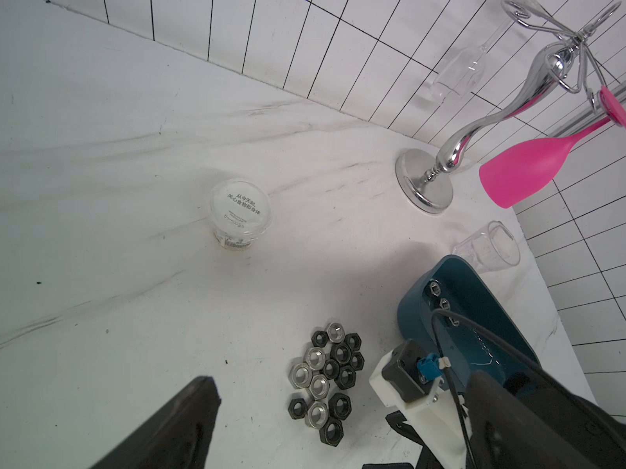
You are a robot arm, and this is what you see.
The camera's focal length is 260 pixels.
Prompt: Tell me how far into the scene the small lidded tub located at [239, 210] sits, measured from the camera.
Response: 30.1 centimetres

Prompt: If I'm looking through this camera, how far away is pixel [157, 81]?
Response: 39.9 centimetres

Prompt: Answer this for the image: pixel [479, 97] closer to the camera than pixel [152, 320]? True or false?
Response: False

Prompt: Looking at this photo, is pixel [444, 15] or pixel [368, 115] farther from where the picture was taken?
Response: Pixel [368, 115]

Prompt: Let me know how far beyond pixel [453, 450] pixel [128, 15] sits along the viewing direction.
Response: 21.3 centimetres

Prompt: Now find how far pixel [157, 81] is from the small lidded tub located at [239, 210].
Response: 25.0 centimetres

